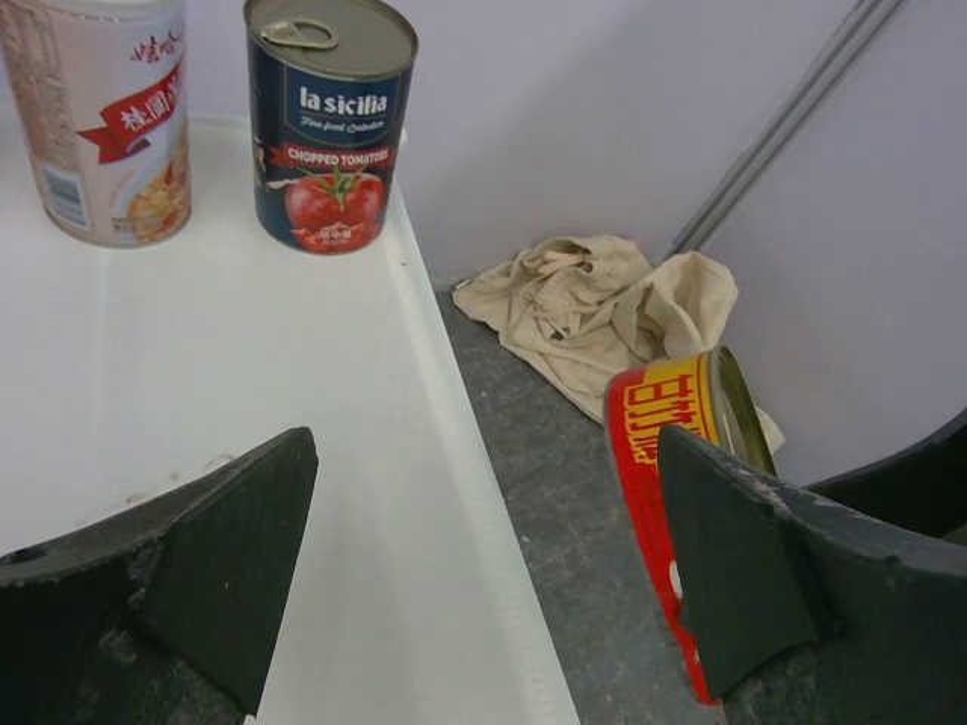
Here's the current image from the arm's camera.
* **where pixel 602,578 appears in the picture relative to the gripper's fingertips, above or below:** Below
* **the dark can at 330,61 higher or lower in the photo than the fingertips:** Higher
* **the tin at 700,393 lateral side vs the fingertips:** Right
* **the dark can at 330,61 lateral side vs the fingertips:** Left
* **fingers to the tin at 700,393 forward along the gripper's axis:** 41 mm
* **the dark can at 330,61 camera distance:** 248 mm
